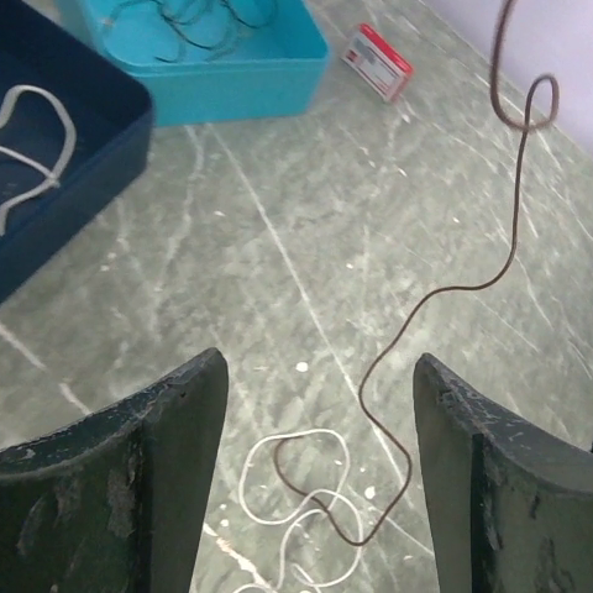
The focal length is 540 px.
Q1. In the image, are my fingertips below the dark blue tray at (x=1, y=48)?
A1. yes

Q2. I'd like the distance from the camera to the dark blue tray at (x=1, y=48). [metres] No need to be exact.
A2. 0.37m

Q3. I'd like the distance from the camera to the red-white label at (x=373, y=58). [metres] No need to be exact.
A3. 0.52m

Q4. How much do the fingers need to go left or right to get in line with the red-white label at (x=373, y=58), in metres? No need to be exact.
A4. 0.03m to the right

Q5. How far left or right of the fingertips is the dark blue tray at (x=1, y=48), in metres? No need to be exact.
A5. 0.24m to the left

